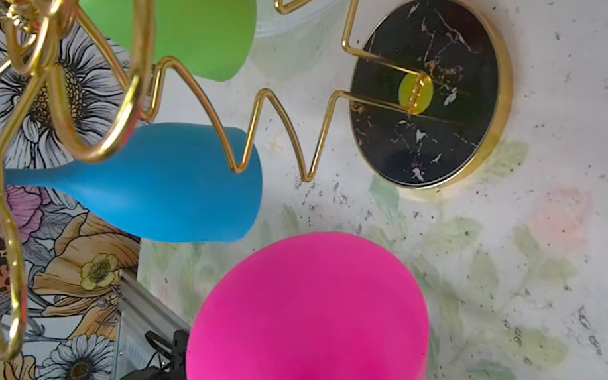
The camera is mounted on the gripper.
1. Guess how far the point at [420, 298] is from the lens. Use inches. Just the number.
6.1
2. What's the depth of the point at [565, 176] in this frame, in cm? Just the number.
29.9
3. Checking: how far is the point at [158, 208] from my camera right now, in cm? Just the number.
29.8
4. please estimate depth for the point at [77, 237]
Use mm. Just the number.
798
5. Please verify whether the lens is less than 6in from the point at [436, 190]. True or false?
False
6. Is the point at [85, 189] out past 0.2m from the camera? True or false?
True
